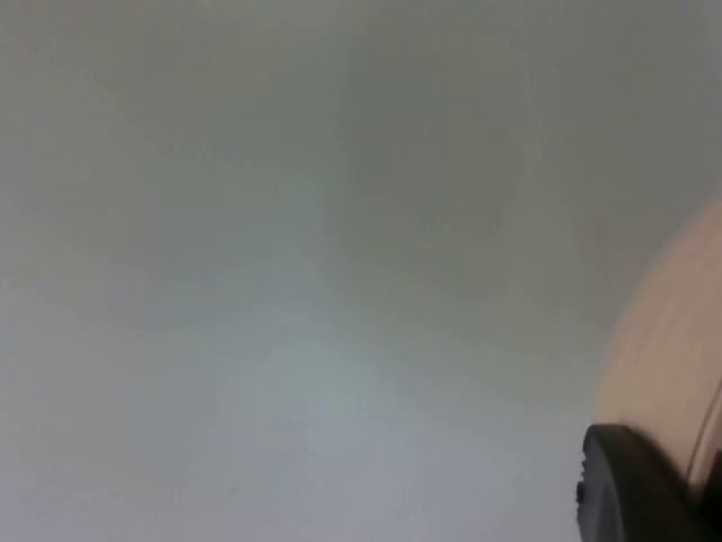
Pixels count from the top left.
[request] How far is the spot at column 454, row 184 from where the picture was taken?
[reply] ~20.8 centimeters
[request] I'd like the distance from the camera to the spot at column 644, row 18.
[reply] ~21.8 centimeters
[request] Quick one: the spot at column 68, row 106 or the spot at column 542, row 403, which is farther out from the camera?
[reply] the spot at column 542, row 403
